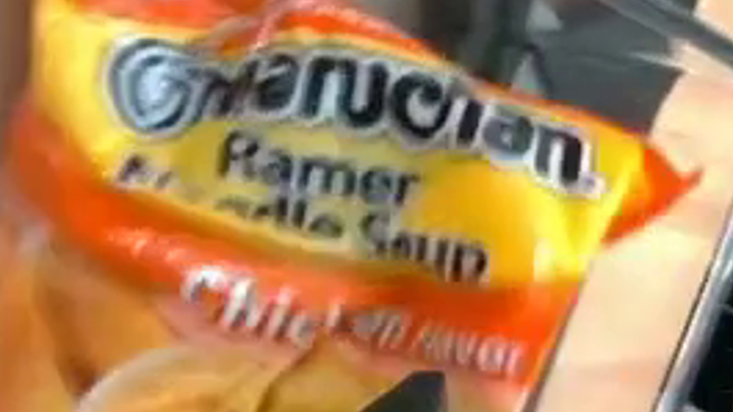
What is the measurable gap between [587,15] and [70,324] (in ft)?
0.467

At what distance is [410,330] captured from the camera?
163mm

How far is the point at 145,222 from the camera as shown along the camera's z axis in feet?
0.559

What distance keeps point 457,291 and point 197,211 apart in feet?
0.158

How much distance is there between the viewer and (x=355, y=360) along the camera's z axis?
167mm

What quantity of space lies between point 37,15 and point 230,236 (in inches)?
2.20

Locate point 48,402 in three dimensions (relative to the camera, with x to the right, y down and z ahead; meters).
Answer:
(-0.058, 0.037, 0.178)

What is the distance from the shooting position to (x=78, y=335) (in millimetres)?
177

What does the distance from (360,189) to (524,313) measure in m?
0.036

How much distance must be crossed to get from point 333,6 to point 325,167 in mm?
31

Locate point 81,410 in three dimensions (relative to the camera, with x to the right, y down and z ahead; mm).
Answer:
(-51, 38, 176)

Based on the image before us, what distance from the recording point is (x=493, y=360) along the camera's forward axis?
6.23 inches

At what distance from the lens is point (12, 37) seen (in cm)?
18.7

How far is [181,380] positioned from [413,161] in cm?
5.9

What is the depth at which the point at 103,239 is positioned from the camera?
0.566 ft

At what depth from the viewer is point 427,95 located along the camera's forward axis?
16.5 cm

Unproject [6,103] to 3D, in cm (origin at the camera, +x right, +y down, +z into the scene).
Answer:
(-6.7, -1.9, 18.9)

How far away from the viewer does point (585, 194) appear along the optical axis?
16.0 centimetres
